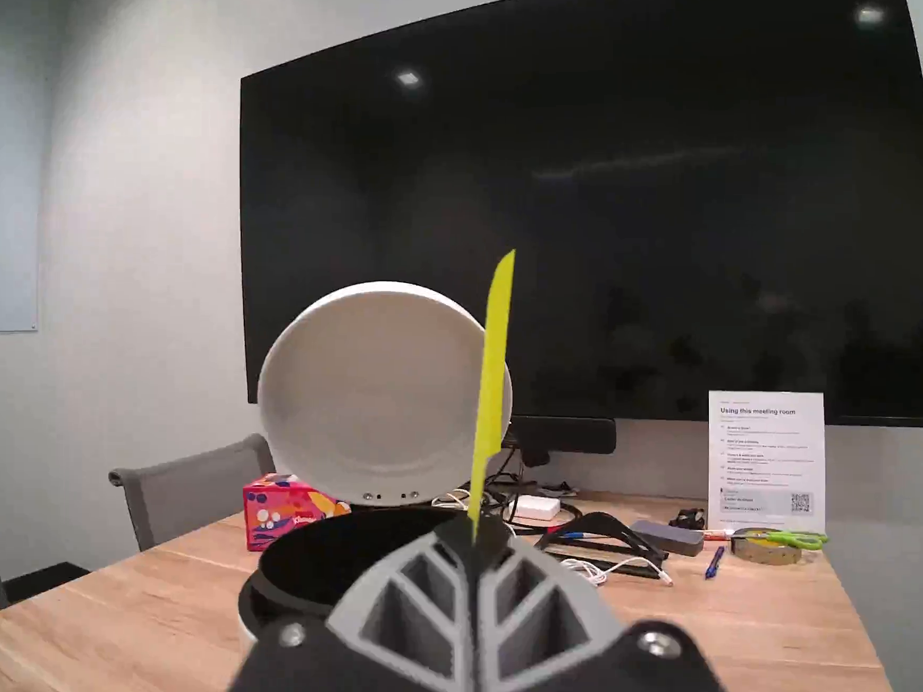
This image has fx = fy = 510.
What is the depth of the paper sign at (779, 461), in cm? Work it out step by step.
Real size ≈ 21.5 cm
Endpoints: (709, 461), (824, 462)
Size in pixels = sqrt((824 - 709)^2 + (462 - 461)^2) = 115 px
Depth = focal length * real size / size in pixels = 510 * 21.5 / 115 = 95.3 cm
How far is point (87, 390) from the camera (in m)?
2.01
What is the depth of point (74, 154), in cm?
193.7
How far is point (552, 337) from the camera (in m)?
1.12
